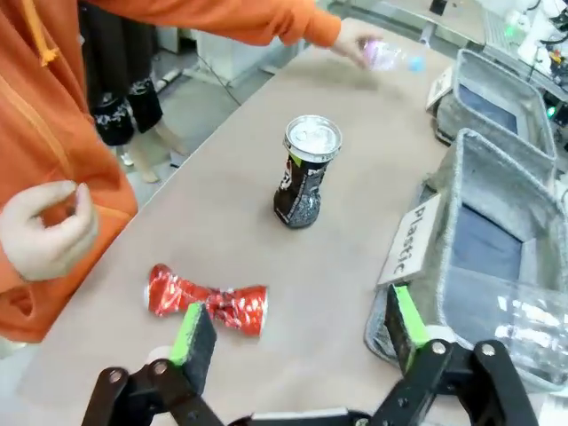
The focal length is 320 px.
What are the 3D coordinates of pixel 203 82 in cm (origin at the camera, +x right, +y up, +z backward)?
(-54.5, 91.1, -197.9)

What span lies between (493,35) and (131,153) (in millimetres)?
1992

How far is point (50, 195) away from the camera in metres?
0.235

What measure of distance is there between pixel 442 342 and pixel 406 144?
1.463 feet

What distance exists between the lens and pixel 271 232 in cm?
38.1

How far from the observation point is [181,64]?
6.849 feet

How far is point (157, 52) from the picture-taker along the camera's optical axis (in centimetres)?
218.4

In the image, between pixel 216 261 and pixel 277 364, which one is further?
pixel 216 261

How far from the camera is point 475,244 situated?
38.7 centimetres

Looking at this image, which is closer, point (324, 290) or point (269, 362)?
point (269, 362)

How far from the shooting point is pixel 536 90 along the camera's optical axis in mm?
524

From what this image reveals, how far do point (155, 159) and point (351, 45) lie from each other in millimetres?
1303

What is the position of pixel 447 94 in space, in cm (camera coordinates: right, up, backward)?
(28.3, 21.5, -48.2)

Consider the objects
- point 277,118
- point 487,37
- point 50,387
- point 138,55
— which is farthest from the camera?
point 487,37

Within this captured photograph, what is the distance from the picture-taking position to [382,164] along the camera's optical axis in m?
0.456

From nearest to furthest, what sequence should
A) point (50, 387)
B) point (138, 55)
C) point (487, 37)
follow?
point (50, 387)
point (138, 55)
point (487, 37)

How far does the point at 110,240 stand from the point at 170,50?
2329mm

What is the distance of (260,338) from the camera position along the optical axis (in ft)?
1.026

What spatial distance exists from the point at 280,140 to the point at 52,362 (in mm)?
423

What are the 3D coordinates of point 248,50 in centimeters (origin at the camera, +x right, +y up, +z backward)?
(-23.5, 109.3, -189.2)

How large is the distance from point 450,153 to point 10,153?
0.485m

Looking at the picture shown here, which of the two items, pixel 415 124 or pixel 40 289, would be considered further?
pixel 415 124

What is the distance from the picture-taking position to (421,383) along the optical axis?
79mm
